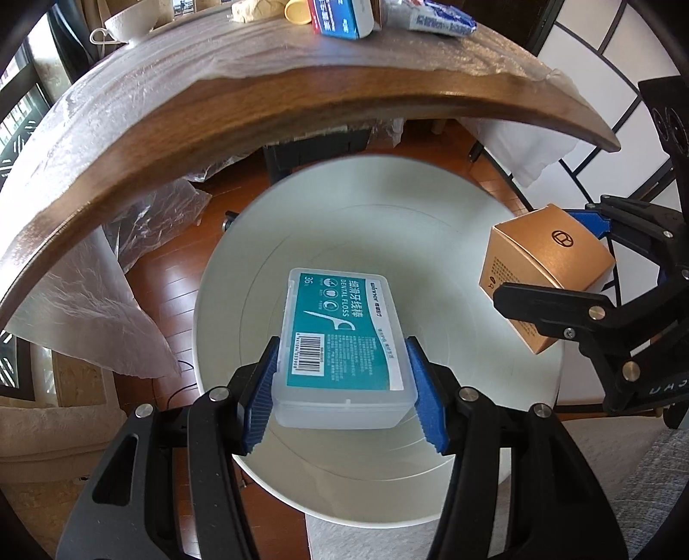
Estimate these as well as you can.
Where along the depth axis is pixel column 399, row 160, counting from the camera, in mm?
~185 millimeters
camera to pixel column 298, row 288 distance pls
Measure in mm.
~126 millimeters
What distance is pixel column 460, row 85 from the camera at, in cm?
~9.7 centimeters
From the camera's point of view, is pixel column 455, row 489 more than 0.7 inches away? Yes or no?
Yes
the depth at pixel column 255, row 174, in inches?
~42.5 inches
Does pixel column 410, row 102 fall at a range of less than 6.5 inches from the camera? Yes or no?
Yes
